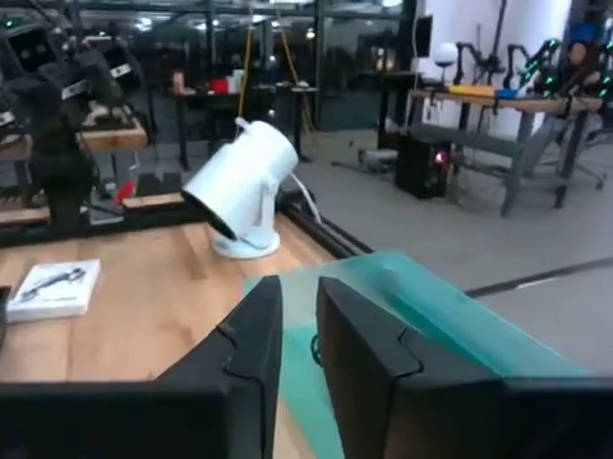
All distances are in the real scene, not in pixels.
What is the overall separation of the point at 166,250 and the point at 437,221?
279.3 cm

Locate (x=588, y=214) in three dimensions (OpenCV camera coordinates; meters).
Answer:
(2.129, -0.112, 3.346)

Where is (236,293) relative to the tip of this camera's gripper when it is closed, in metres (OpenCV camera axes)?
(-0.087, 0.062, 0.401)

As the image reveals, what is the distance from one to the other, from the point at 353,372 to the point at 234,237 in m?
0.544

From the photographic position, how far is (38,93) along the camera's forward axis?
0.411 metres

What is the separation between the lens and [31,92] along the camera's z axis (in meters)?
0.408

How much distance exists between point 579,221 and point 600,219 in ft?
0.526

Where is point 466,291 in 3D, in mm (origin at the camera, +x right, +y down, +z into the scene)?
(830, 324, 2256)

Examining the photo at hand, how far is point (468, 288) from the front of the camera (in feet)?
7.495

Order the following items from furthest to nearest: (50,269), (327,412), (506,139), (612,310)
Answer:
(506,139)
(612,310)
(50,269)
(327,412)

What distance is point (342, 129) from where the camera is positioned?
15.724 ft

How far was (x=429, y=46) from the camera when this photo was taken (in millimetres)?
3515

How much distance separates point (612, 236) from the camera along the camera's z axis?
2972mm

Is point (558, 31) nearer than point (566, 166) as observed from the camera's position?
No

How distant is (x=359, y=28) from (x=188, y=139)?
2.126 meters

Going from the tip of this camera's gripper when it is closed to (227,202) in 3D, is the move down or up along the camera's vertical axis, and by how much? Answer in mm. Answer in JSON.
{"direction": "up", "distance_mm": 54}

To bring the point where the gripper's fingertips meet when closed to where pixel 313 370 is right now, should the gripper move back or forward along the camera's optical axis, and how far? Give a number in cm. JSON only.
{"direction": "forward", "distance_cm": 27.9}

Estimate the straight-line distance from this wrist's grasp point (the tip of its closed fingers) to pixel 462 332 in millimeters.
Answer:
333

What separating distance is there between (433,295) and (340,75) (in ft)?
14.480

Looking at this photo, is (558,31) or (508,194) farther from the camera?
(558,31)

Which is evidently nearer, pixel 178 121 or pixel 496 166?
pixel 496 166

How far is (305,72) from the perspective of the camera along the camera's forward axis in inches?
170.82

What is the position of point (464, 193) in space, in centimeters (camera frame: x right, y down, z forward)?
(132.2, -30.8, 364.7)

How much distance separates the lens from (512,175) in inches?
123.76

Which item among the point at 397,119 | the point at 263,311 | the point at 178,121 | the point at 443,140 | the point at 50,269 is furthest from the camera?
the point at 397,119

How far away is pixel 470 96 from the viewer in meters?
3.129

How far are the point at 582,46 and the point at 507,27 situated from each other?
83.5 centimetres
